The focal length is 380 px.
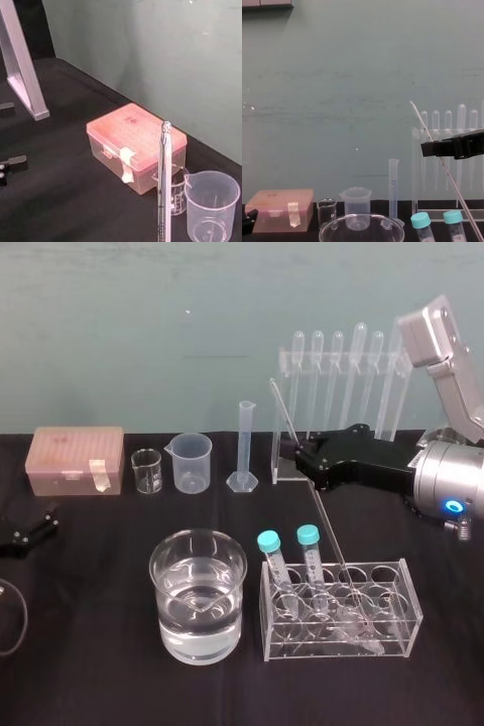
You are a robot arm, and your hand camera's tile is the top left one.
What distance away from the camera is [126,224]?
0.437 m

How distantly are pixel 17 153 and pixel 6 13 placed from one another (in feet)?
0.696

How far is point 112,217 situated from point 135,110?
161 mm

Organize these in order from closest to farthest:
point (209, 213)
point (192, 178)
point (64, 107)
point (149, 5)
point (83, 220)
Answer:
point (209, 213) < point (192, 178) < point (83, 220) < point (64, 107) < point (149, 5)

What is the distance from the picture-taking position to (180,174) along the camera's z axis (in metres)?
0.478

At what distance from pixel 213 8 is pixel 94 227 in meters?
0.544

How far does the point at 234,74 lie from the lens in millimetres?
804

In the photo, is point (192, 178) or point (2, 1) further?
point (2, 1)

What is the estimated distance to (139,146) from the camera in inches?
18.57

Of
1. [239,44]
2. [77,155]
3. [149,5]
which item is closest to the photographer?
[77,155]

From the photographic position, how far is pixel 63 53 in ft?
5.018

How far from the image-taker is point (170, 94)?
103.3 cm

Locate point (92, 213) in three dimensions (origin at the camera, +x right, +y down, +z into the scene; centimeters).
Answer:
(-3.5, 11.2, 45.7)

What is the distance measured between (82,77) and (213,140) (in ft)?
1.308

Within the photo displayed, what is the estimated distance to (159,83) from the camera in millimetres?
1058

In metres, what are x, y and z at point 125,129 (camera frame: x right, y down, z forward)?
(0.006, 0.012, 0.503)

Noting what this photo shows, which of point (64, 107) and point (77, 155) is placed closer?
point (77, 155)

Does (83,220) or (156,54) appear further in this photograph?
(156,54)

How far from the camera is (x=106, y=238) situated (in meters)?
0.423

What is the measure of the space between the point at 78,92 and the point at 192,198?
0.375 m

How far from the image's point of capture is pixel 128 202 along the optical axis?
18.32 inches

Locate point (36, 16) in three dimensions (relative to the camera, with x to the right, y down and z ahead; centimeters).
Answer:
(-21.3, -26.5, 97.1)

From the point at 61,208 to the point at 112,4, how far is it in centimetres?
76.3
